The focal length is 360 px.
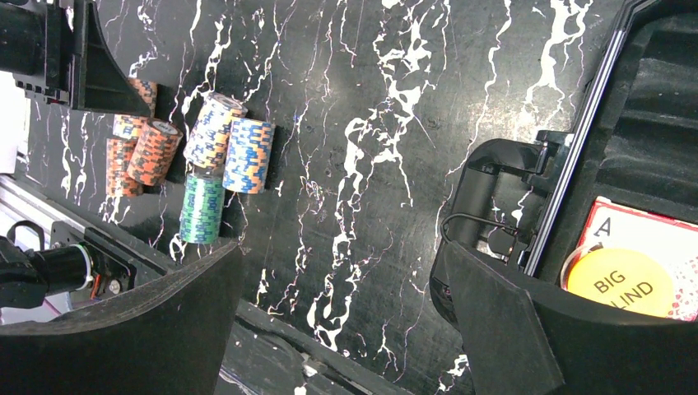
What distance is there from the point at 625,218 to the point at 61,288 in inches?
23.92

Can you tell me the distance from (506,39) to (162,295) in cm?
27.0

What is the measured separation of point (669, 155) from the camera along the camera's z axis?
0.21m

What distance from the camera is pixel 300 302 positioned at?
1.155ft

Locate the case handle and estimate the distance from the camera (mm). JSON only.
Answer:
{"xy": [486, 178], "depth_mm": 248}

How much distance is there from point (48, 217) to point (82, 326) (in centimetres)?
66.3

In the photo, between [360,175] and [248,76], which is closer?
[360,175]

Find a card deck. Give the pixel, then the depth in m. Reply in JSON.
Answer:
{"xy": [633, 239], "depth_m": 0.205}

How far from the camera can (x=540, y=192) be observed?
251mm

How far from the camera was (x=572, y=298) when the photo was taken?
83mm

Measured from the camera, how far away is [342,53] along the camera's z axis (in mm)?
313

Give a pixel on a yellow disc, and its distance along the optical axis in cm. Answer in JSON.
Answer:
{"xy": [623, 284], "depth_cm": 19.9}

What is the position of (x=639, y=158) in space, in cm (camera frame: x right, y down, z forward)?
(17.9, -2.7, 21.9)

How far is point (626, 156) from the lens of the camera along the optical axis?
22.1 centimetres

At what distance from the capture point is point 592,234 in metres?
0.21

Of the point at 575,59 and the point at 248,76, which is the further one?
the point at 248,76

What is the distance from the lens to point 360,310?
323mm

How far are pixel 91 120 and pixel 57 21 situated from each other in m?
0.22

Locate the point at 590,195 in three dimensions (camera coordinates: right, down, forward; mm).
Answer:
(147, -4, 216)

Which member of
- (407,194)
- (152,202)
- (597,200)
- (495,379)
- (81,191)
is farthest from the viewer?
(81,191)
